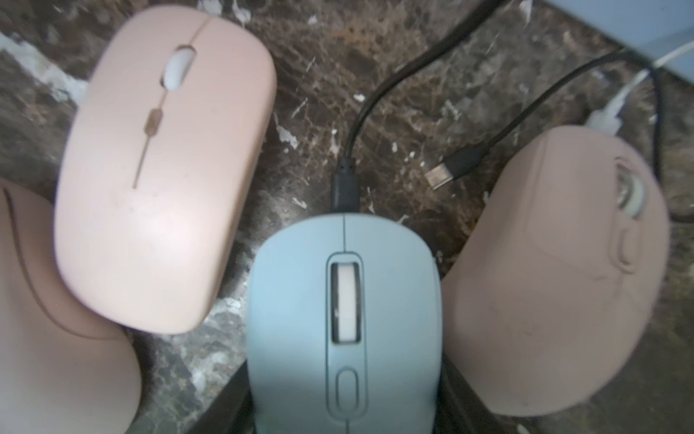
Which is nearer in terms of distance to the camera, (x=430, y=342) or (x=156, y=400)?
(x=430, y=342)

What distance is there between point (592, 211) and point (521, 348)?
0.04 metres

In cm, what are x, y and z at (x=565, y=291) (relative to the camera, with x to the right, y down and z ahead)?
(6.5, 2.1, 7.1)

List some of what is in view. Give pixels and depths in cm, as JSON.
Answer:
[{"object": "blue mouse", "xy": [343, 319], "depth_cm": 6.4}]

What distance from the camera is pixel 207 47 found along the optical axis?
0.08 metres

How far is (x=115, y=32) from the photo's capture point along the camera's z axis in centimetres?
9.7

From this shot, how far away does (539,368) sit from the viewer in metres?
0.07

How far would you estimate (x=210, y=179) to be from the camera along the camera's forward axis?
7.7 centimetres

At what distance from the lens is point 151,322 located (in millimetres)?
85

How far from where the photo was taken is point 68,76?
97mm

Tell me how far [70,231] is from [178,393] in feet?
0.24

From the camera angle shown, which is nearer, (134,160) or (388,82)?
(134,160)

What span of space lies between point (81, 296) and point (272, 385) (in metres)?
0.08

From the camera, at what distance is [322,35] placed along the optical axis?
0.327 feet

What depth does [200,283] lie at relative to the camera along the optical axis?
0.08m

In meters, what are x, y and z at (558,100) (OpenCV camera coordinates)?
(0.092, -0.046, 0.105)

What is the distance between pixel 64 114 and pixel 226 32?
3.03 inches

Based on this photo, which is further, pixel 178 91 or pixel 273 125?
pixel 273 125
